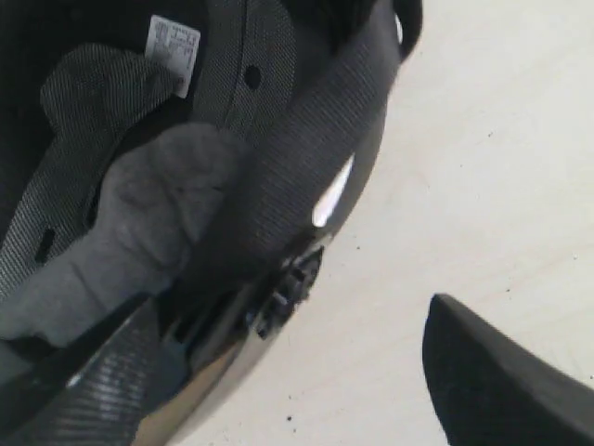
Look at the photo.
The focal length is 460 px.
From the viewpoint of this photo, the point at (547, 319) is 218 mm away.
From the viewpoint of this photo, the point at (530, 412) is 72 mm away.
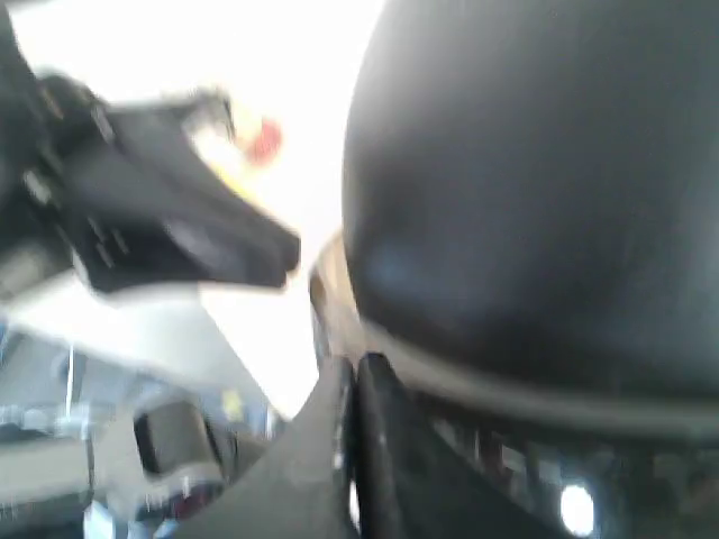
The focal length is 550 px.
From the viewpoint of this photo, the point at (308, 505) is 65 mm away.
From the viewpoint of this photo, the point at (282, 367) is 658 mm away.
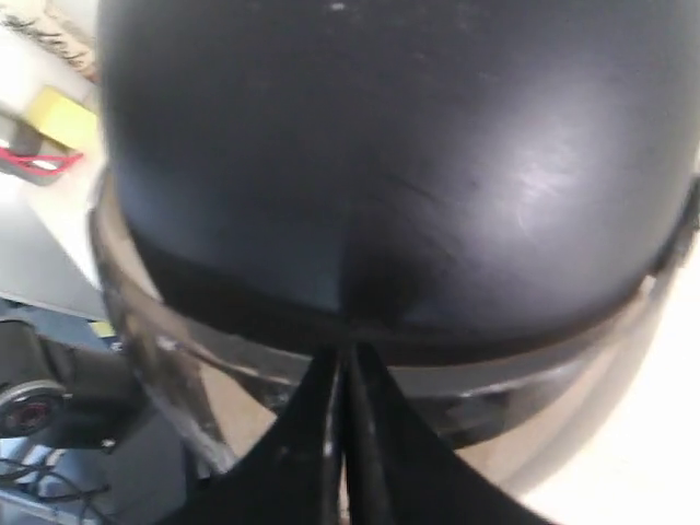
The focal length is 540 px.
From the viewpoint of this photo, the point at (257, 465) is 72 mm away.
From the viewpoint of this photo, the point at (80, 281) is 872 mm away.
